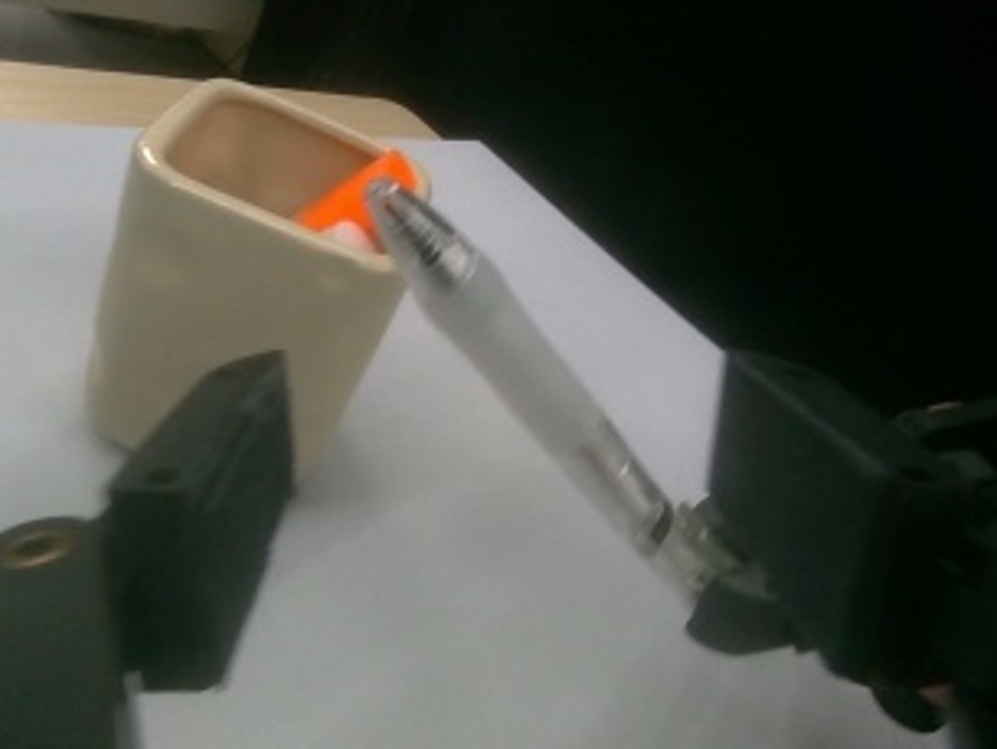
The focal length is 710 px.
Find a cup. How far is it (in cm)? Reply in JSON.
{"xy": [230, 282], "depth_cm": 18.9}
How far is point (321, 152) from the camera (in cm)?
24.5
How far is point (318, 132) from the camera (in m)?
0.241
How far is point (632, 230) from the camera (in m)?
1.150
